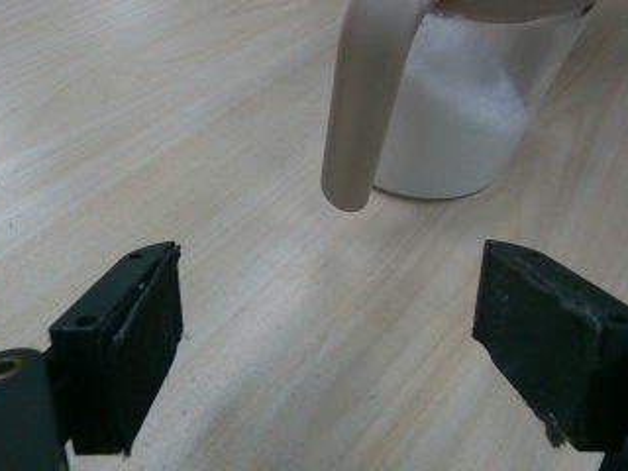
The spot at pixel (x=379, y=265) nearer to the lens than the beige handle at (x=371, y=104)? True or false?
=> false
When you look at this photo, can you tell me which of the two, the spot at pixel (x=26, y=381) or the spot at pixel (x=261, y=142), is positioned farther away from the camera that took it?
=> spot at pixel (x=261, y=142)
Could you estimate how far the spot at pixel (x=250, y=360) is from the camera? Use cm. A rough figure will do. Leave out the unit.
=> 14
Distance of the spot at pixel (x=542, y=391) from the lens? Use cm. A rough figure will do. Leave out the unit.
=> 8
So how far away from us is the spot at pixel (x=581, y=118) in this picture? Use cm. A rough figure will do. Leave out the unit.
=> 22
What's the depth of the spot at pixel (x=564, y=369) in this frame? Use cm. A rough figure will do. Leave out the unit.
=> 7
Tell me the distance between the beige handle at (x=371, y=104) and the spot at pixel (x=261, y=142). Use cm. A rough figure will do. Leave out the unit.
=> 9
